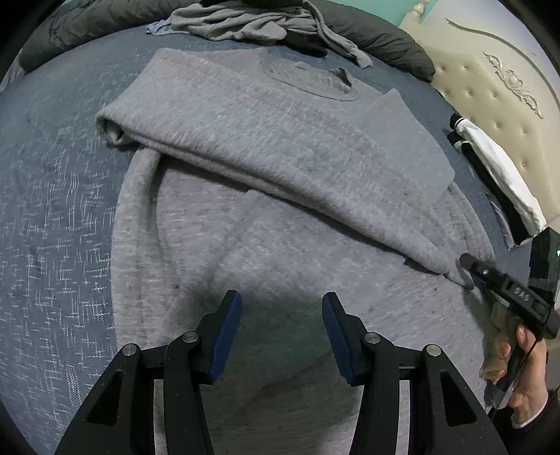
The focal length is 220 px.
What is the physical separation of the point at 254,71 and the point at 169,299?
29.5 cm

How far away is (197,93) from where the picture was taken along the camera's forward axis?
0.490 feet

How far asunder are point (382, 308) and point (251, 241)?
0.110 metres

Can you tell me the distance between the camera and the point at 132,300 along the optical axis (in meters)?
0.099

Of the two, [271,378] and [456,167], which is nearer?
[271,378]

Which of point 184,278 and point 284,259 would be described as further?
point 284,259

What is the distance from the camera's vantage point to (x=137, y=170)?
0.120 m

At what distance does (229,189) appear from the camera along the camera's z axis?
15.0 cm

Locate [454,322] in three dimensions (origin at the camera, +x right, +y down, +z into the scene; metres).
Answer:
(0.187, 0.090, 0.161)

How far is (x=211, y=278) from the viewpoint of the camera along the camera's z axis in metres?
0.122

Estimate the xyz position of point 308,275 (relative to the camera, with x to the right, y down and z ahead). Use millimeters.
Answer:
(19, 25, 140)

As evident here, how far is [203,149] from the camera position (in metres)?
0.133

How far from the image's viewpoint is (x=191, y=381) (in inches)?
2.09

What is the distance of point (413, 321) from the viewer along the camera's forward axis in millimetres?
150

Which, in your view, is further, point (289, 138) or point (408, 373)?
point (289, 138)

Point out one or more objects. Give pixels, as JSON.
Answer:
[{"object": "blue bedspread", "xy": [52, 217]}]

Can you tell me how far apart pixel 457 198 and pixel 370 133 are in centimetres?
18.1

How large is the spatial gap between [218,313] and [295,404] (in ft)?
0.254
